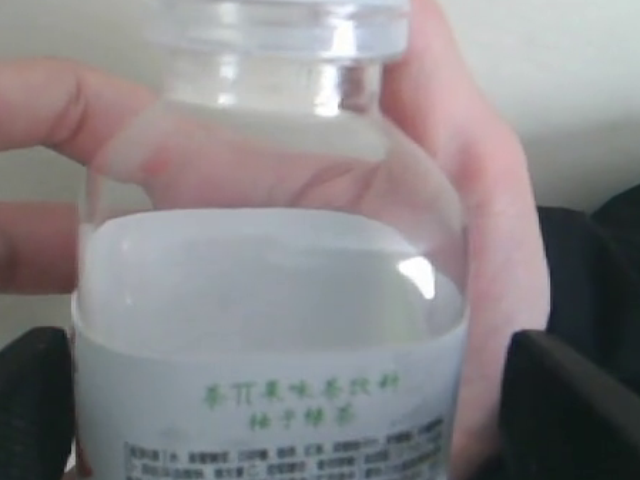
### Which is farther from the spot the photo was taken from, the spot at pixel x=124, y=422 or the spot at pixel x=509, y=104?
The spot at pixel x=509, y=104.

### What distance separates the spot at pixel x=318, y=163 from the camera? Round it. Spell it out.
Four inches.

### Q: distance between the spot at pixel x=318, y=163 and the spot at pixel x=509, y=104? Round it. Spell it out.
Seven inches.

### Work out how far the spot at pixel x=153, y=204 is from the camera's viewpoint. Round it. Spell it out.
Four inches.

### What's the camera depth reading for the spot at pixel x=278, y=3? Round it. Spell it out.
Four inches.

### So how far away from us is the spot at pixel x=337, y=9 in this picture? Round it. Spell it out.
Four inches.

